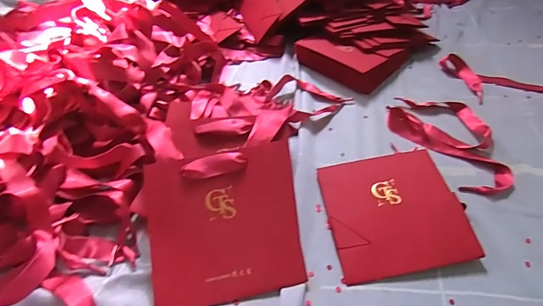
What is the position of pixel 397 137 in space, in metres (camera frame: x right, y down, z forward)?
(0.172, -0.022, 0.480)

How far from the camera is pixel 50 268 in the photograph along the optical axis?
365 mm

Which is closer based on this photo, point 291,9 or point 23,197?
point 23,197

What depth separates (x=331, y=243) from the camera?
37.7cm

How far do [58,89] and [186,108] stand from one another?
14.4 centimetres

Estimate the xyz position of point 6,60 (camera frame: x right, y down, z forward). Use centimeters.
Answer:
(-30.0, -10.7, 43.1)

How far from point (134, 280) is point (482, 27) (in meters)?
0.732

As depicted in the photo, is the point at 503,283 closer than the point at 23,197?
Yes

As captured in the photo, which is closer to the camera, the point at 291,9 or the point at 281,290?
the point at 281,290

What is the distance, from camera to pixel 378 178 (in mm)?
419

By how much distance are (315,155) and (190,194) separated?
6.58 inches

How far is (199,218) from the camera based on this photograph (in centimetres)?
36.1

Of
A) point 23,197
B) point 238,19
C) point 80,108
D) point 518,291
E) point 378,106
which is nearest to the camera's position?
point 518,291

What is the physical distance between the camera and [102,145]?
0.445 meters

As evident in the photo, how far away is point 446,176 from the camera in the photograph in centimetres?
42.9

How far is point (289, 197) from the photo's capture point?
15.01 inches

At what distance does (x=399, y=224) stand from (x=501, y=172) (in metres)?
0.160

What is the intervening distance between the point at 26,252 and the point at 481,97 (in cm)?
60.1

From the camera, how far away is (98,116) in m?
0.454

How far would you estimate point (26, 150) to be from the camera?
1.271 feet

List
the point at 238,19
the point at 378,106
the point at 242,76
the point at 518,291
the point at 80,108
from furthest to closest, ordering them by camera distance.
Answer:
the point at 238,19, the point at 242,76, the point at 378,106, the point at 80,108, the point at 518,291

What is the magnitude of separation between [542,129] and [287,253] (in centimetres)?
40.5

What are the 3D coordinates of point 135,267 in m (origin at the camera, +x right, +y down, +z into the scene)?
(-0.127, 0.107, 0.367)
